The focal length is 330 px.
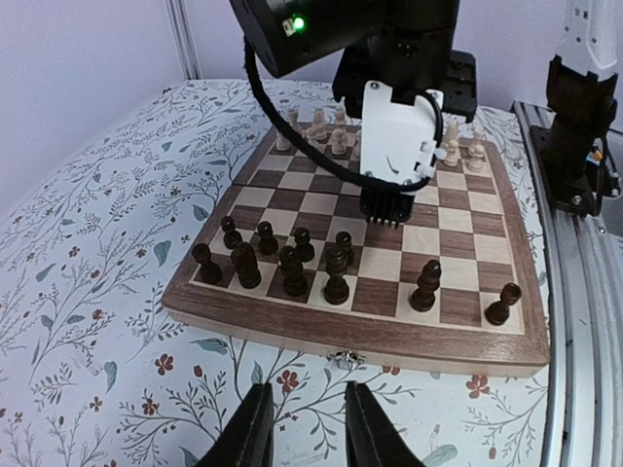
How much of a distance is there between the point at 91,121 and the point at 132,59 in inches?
6.45

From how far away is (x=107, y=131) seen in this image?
0.545 meters

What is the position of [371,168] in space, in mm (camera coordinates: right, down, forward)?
(38, -37, 199)

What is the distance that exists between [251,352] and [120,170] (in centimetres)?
35.5

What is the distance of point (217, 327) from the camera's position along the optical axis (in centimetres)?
23.0

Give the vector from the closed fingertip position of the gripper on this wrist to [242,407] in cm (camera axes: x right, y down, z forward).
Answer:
(-1.8, -0.5, -1.6)

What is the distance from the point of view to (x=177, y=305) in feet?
0.757

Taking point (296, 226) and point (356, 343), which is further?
point (296, 226)

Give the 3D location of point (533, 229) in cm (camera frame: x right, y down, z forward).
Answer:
(23.0, 0.0, 28.6)

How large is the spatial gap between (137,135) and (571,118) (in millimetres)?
636

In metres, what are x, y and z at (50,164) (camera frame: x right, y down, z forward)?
(-0.469, -0.116, 0.469)

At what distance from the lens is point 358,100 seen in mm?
219

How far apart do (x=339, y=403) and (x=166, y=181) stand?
32.9 centimetres

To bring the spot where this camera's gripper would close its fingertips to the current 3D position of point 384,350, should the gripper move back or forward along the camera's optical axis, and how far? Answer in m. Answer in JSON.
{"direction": "forward", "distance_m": 0.102}

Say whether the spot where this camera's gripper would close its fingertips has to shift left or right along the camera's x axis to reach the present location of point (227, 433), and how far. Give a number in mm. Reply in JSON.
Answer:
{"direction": "left", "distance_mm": 19}

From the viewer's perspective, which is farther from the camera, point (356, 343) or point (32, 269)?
point (32, 269)

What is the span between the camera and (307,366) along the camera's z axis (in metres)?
0.217

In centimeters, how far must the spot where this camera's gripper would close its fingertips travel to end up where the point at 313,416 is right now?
11.9

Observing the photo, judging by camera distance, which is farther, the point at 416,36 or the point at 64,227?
the point at 64,227

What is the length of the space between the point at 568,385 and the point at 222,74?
0.838 meters

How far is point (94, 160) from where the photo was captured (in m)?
0.467

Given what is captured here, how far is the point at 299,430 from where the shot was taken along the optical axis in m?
0.184

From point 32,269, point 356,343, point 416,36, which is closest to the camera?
point 416,36

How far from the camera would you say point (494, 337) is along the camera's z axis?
190 millimetres

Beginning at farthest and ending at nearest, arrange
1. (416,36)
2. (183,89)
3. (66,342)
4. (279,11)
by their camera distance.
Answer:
(183,89), (66,342), (416,36), (279,11)

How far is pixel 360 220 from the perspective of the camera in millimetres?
278

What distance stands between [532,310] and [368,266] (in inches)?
5.14
